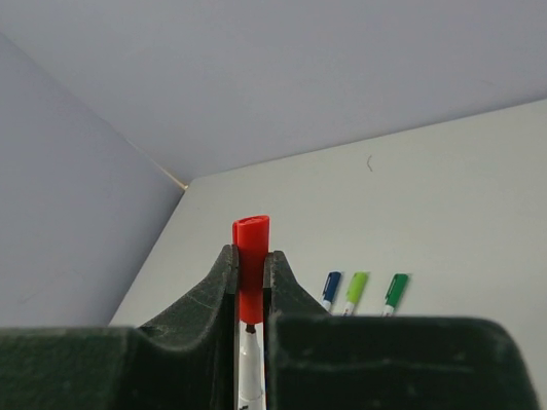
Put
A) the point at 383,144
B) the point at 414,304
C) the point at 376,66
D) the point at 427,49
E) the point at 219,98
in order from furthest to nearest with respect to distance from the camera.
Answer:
the point at 219,98 → the point at 383,144 → the point at 376,66 → the point at 427,49 → the point at 414,304

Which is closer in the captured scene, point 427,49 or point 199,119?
point 427,49

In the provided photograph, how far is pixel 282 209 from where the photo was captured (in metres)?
0.67

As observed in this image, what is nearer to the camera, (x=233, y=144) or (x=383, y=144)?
(x=383, y=144)

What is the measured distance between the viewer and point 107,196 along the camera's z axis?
858mm

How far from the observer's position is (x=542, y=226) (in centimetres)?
39.7

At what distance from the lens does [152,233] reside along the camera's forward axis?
3.055ft

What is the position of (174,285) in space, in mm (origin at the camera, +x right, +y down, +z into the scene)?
(-179, 145, 727)

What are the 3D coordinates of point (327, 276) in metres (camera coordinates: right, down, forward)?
(0.070, 0.093, 0.524)

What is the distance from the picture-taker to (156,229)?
0.94 m

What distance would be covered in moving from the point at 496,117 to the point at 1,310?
83.6 cm

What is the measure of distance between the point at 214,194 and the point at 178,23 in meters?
0.35

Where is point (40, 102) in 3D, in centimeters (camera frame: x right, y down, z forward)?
(-44.9, -19.8, 77.6)

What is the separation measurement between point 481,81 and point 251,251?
48.2cm

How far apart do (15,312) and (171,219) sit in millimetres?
337

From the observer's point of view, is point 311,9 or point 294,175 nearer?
point 311,9

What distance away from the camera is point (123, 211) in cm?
88.3

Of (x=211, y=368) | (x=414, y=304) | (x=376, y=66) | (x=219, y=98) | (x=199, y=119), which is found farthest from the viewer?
(x=199, y=119)

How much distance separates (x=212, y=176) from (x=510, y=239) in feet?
2.07

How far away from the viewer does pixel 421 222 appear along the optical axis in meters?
0.49

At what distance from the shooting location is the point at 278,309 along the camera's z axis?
8.7 centimetres

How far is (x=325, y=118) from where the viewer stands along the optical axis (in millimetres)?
648

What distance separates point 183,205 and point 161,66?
326 mm
